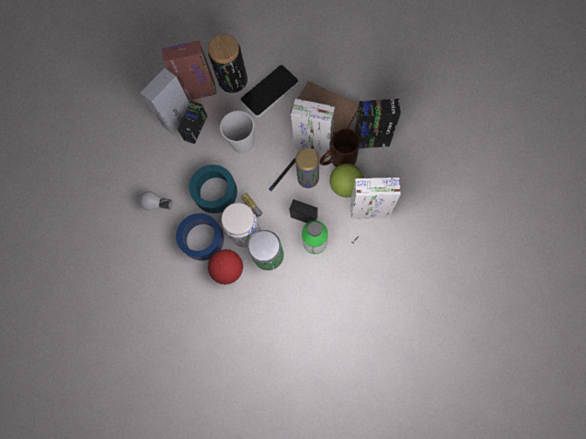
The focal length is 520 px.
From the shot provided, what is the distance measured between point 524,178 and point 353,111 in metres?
0.448

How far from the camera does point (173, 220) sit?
1.277 metres

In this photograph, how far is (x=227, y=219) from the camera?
1139 mm

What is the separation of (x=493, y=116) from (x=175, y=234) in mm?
846

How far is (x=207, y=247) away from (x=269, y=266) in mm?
153

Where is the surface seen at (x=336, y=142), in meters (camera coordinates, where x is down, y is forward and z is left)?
(-0.188, 1.268, -0.105)

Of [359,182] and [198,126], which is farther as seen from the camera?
[198,126]

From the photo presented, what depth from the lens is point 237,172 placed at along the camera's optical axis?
130.2cm

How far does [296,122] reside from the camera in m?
1.173

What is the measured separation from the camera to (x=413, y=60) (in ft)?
4.473

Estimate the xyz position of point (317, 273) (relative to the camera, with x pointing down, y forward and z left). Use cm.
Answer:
(12.9, 122.6, -5.9)

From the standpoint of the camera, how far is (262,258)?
1.130 metres

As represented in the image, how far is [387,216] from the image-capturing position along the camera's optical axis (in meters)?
1.239

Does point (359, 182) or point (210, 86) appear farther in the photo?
point (210, 86)

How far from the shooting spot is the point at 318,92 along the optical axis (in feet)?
4.341

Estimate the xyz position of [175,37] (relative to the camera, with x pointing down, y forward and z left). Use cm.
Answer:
(-49.6, 141.4, 31.9)

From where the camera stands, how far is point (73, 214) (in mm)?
1292

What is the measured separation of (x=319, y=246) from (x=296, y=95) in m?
0.432

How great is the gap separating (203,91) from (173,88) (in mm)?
144

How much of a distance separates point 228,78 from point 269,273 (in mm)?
491
